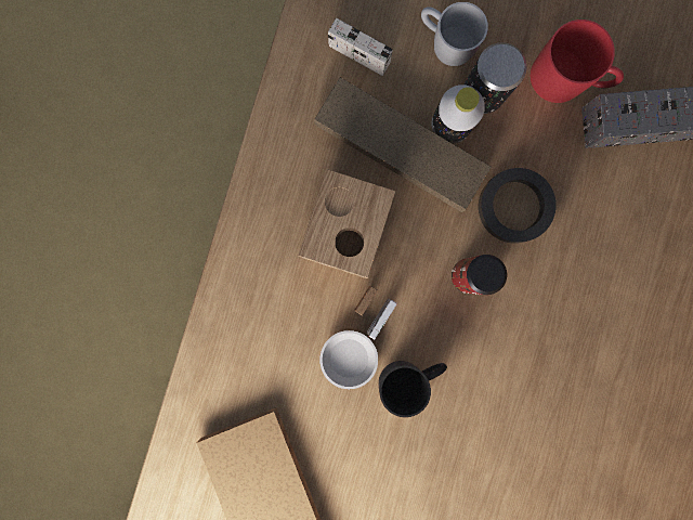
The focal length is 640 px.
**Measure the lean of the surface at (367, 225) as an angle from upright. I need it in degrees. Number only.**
90

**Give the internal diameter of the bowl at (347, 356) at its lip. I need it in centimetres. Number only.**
7.9

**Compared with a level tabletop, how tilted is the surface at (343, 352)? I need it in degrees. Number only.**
0

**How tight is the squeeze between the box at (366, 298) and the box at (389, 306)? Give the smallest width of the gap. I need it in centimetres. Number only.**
2.2

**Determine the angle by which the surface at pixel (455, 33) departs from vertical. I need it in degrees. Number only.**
88

